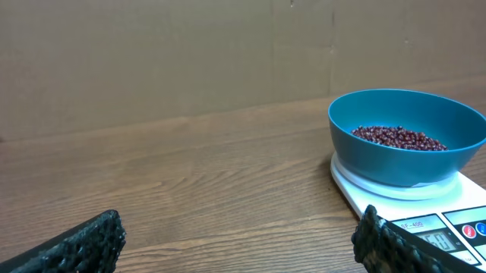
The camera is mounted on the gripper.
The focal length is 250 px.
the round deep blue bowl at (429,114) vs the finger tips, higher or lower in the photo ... higher
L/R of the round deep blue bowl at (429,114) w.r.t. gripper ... right
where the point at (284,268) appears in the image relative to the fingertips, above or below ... below
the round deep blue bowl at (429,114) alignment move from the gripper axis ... right: 25.9 centimetres / down: 4.9 centimetres
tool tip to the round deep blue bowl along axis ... 25.0 centimetres
